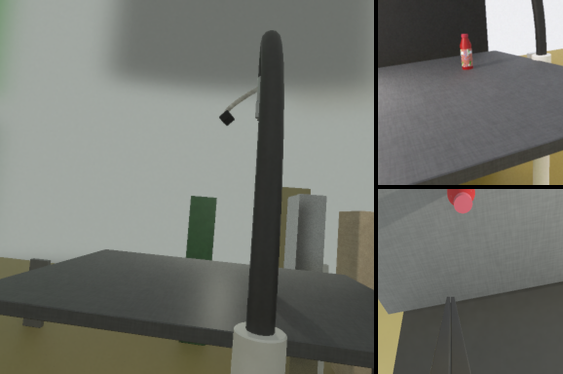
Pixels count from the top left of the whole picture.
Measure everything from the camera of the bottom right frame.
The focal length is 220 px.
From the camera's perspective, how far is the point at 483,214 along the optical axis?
52.5 centimetres

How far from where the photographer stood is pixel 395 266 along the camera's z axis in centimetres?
60.0

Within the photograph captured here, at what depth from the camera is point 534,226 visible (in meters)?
0.564

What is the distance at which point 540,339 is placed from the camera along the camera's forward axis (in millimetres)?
714

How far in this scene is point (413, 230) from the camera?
532 millimetres

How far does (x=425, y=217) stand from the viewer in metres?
0.513
